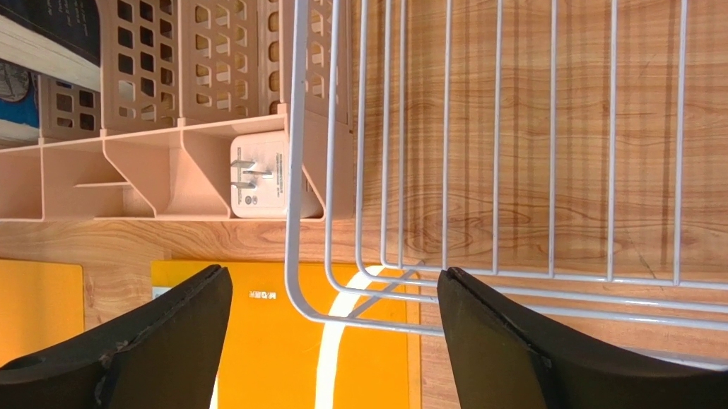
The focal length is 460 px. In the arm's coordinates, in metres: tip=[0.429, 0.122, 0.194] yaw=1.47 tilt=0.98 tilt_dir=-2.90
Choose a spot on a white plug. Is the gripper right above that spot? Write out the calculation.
White plug: pixel (258, 176)
Spot straight below the gripper: (453, 251)
Error right in the image ≈ -0.114 m
Error up in the image ≈ 0.051 m
Image right, in the arm's axes = (cos(yaw), sin(yaw)) = (cos(1.47), sin(1.47)) = (0.101, 0.995)
Image up, in the arm's axes = (-sin(yaw), cos(yaw)) = (-0.995, 0.101)
Move = error right × image right + error up × image up = -0.114 × (0.101, 0.995) + 0.051 × (-0.995, 0.101) = (-0.062, -0.108) m
New position = tip + move = (0.429, 0.122) + (-0.062, -0.108) = (0.367, 0.014) m
Distance to move = √((-0.062)² + (-0.108)²) = 0.125 m
Lined up (within 0.02 m)? 0.125 ≥ 0.02, so no
